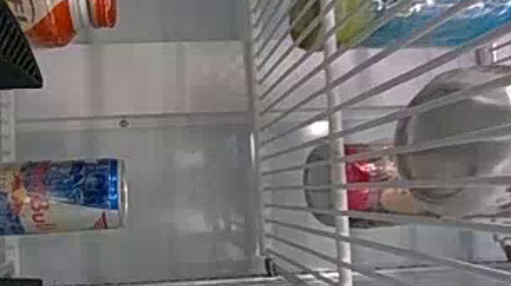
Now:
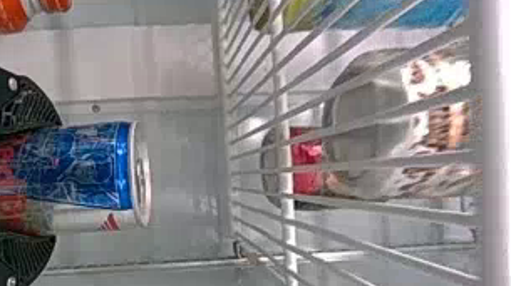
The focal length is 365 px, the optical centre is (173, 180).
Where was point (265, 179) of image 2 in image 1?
[309, 196]
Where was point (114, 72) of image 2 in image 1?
[144, 87]
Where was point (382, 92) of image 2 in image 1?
[484, 110]
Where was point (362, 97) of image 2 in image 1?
[455, 115]
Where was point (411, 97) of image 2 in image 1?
out of view
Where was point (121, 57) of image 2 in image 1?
[151, 73]
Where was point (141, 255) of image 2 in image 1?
[169, 272]
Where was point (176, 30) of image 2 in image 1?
[206, 47]
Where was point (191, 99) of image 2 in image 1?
[221, 115]
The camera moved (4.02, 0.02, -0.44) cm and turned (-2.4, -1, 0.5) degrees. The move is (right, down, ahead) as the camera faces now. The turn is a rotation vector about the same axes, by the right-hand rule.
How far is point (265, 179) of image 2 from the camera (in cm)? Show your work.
Same point in image 1: (309, 196)
Lens distortion: small
Without the rotation = (309, 196) rotated by (2.4, 1, -0.5) degrees = (316, 180)
Disparity in x = 316 − 265 = 51 px
Pixels from centre = 316 − 173 = 143 px
Depth = (focal length × move right − pixels from centre × move ahead) ÷ disparity = (365 × 4.02 − 143 × (-0.44)) ÷ 51 = (1467.3 − (-62.92)) ÷ 51 = 1530.22 ÷ 51 = 30.0 cm
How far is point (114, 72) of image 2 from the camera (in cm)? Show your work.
Same point in image 1: (144, 87)
Lens distortion: small
Without the rotation = (144, 87) rotated by (2.4, 1, -0.5) degrees = (149, 71)
Disparity in x = 149 − 114 = 35 px
Pixels from centre = 149 − 173 = -24 px
Depth = (focal length × move right − pixels from centre × move ahead) ÷ disparity = (365 × 4.02 − (-24) × (-0.44)) ÷ 35 = (1467.3 − 10.56) ÷ 35 = 1456.74 ÷ 35 = 41.6 cm
